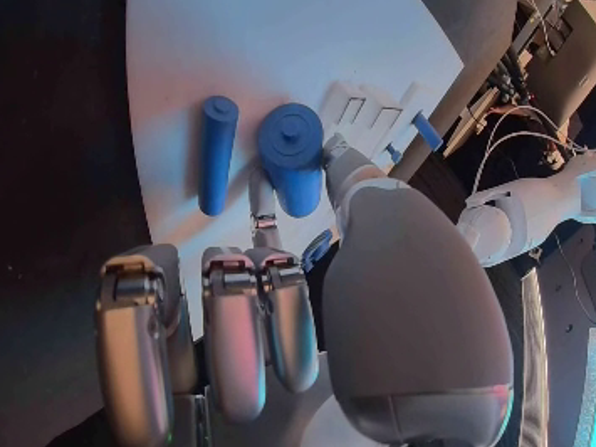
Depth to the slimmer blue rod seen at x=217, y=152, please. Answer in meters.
Around 0.083 m.
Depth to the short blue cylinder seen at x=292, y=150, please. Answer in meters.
Around 0.115 m.
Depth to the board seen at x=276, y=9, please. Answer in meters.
Around 0.071 m.
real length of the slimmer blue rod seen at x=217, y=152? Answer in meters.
I'd say 0.049 m.
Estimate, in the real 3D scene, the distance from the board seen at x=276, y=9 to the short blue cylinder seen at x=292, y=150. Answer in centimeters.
Best guess: 5.6 cm.
